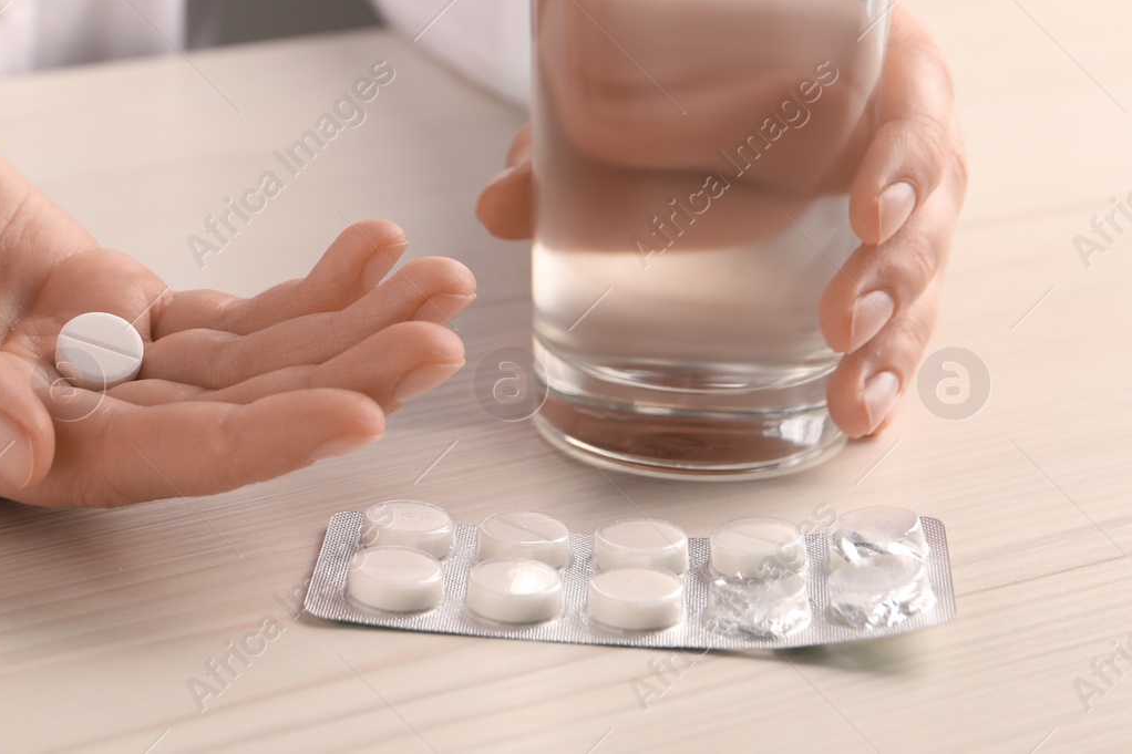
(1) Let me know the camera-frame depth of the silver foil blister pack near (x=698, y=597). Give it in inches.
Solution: 15.1in
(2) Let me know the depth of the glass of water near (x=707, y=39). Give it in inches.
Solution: 16.0in
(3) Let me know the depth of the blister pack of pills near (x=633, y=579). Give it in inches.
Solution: 15.0in
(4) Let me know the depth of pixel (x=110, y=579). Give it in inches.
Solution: 15.5in
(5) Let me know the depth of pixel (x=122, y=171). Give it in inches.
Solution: 22.1in
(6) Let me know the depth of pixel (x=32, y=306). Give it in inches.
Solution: 17.9in
